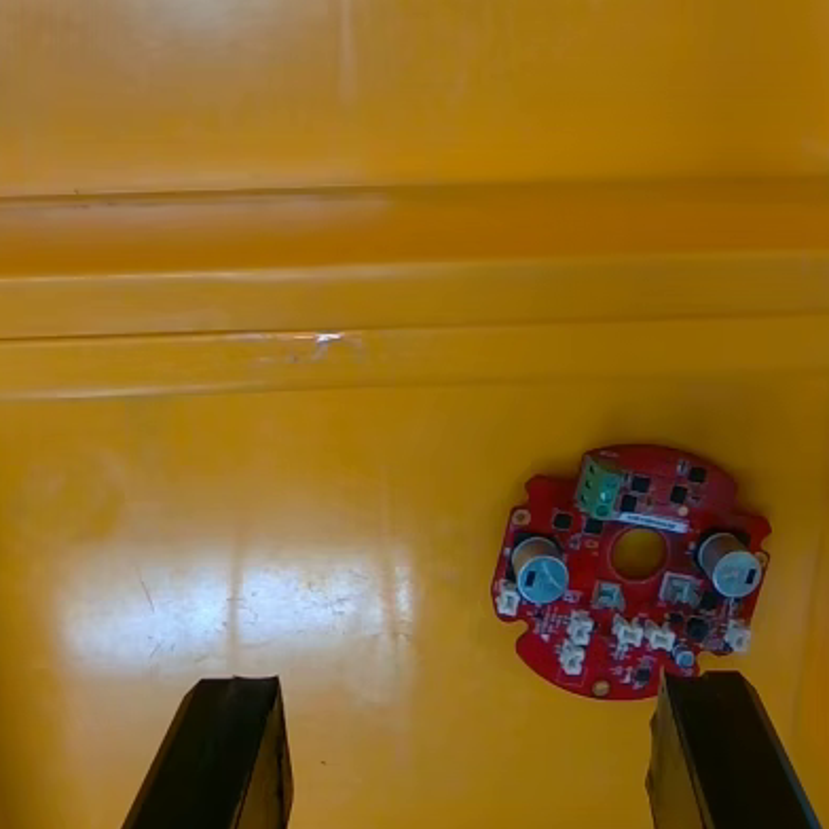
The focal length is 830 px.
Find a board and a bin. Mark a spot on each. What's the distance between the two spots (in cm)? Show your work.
Board: at (631, 597), depth ≈ 27.8 cm
Bin: at (307, 563), depth ≈ 28.1 cm
Gap in the image plane ≈ 10.9 cm
Depth gap = 28.1 - 27.8 = 0.3 cm
Straight-line distance = √(gap in the image plane² + depth gap²) = √(10.9² + 0.3²) = 10.9 cm
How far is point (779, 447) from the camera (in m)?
0.274
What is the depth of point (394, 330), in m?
0.188
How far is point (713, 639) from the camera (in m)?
0.281
